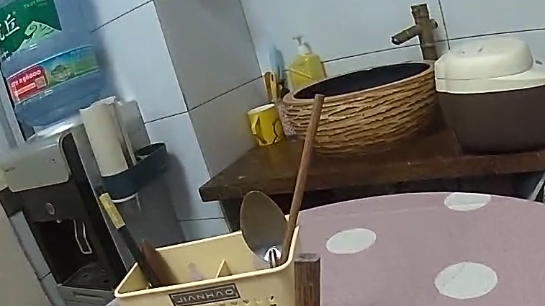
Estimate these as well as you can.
Query: The spoon near [263, 222] width (centimeters)? Round it.
Result: 3 cm
Query: how long the spoon near [263, 222] in real life
[centimeters] Round it.
Result: 5 cm
Query: Give the depth of the spoon near [263, 222] relative to the camera. [centimeters] Round it.
Result: 34 cm
